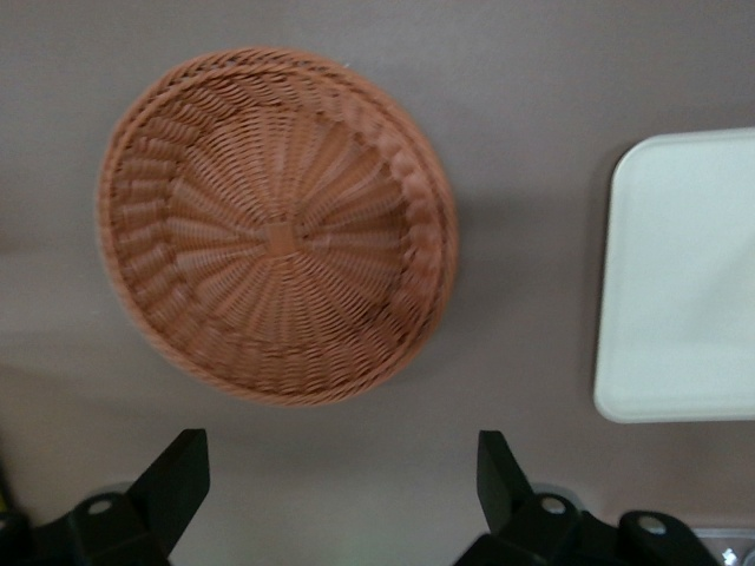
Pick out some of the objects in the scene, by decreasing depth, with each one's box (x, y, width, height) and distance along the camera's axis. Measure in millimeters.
white plastic tray: [595, 129, 160, 293]; 418 mm
brown wicker basket: [98, 48, 360, 358]; 399 mm

